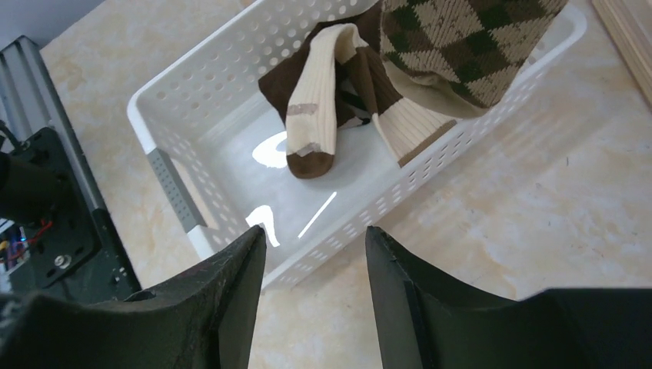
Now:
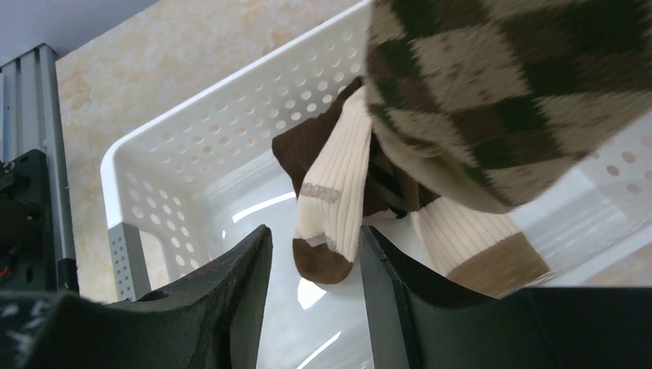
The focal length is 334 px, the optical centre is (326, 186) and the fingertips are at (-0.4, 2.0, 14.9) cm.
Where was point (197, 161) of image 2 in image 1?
[199, 107]
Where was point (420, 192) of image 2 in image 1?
[377, 100]
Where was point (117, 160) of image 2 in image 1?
[139, 106]
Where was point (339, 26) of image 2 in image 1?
out of view
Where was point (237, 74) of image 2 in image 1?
[224, 27]
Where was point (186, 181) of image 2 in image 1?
[192, 126]
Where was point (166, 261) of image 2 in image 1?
[192, 180]
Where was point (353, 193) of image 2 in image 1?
[327, 102]
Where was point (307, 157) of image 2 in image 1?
[289, 86]
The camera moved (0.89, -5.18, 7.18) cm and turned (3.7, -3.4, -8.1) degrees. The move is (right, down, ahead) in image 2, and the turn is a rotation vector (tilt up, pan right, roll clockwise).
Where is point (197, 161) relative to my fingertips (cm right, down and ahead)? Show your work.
Same point in image 1: (199, 107)
Lens distortion: small
Without the rotation = (199, 107) rotated by (-3.7, 3.4, 8.1) degrees = (233, 116)
Disparity in y = 116 − 161 = -45 px
Pixels from centre = 116 − 186 = -70 px
Depth = (focal length × move down − pixels from centre × move ahead) / disparity = (334 × (-5.18) − (-70) × 7.18) / (-45) = (-1730.12 − (-502.6)) / (-45) = -1227.52 / (-45) = 27.3 cm
Right of the camera = (x − centre x) × depth / focal length = (197 − 326) × 27.3 / 334 = -10.5 cm
Down from the camera = (y − centre y) × depth / focal length = (161 − 186) × 27.3 / 334 = -2.0 cm
Offset = (right, down, depth) − fingertips = (-10.5, -2.0, 27.3) − (-0.4, 2.0, 14.9) = (-10.1, -4.0, 12.4) cm
Is that point where the fingertips would close? no
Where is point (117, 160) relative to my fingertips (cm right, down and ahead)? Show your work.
Same point in image 1: (139, 106)
Lens distortion: small
Without the rotation = (139, 106) rotated by (-3.7, 3.4, 8.1) degrees = (178, 107)
Disparity in x = 178 − 117 = 61 px
Pixels from centre = 178 − 326 = -148 px
Depth = (focal length × move right − pixels from centre × move ahead) / disparity = (334 × 0.89 − (-148) × 7.18) / 61 = (297.26 − (-1062.64)) / 61 = 1359.9 / 61 = 22.3 cm
Right of the camera ≈ -14.1 cm
Down from the camera ≈ -1.8 cm
Offset = (right, down, depth) − fingertips = (-14.1, -1.8, 22.3) − (-0.4, 2.0, 14.9) = (-13.7, -3.8, 7.4) cm
Is that point where the fingertips would close? no
